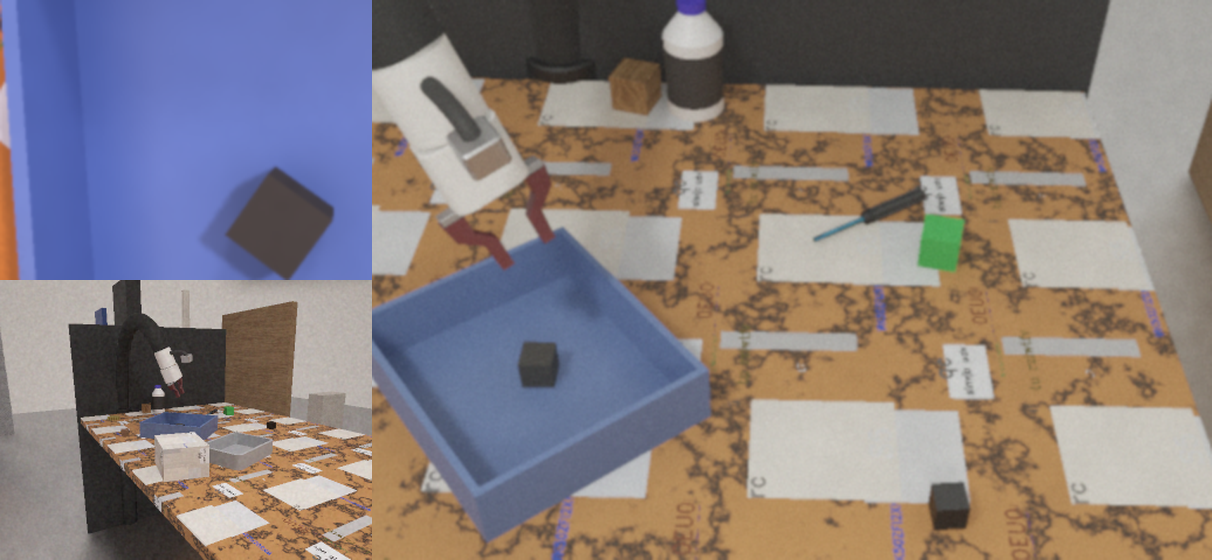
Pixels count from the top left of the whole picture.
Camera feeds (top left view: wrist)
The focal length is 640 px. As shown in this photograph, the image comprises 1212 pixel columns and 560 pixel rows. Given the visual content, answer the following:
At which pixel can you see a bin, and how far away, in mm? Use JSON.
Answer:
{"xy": [369, 86], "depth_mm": 248}

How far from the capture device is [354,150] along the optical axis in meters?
0.251

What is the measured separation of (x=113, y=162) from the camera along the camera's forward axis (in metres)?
0.275

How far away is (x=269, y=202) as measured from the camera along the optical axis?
0.232m

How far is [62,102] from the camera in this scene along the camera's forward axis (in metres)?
0.258

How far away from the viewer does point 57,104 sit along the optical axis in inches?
9.95

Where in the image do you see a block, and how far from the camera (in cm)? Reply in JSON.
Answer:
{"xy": [282, 222], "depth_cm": 23.2}
